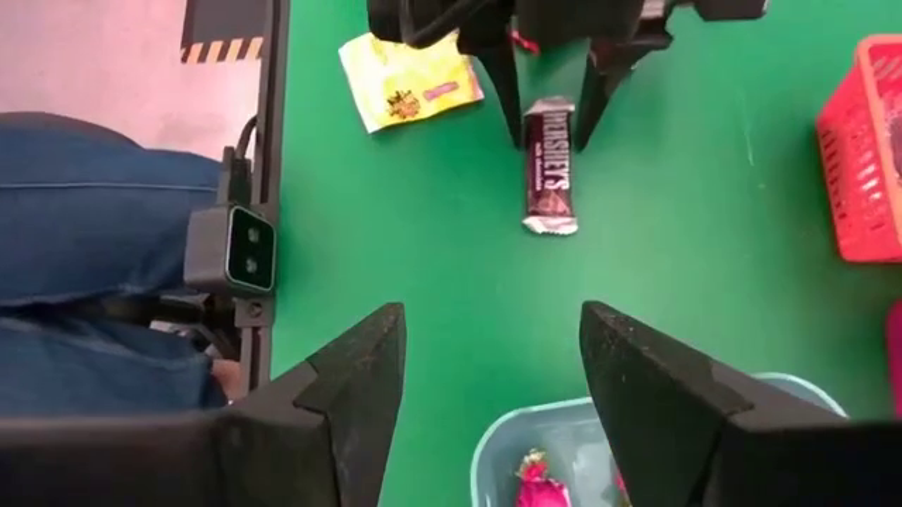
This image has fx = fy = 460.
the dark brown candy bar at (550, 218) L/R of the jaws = right
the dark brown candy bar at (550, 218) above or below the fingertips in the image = above
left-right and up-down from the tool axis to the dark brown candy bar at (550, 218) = 4.8 centimetres to the right and 2.1 centimetres down
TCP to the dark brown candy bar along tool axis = 16.4 centimetres
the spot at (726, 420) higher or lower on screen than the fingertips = lower
